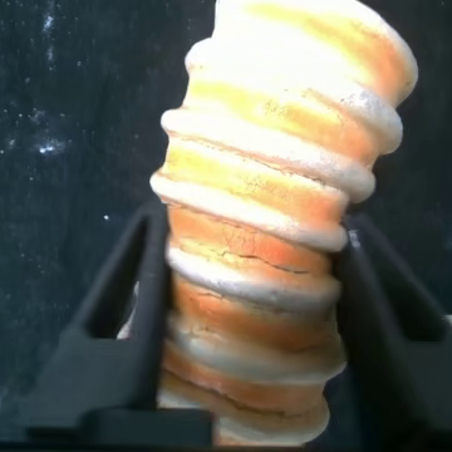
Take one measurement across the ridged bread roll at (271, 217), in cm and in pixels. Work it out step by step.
Actual size ≈ 5.5 cm
Opposite edges: (152, 188), (348, 237)
Size in pixels = √((348 - 152)² + (237 - 188)²) = 202 px
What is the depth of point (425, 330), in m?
0.095
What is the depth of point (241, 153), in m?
0.101
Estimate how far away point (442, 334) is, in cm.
9.0
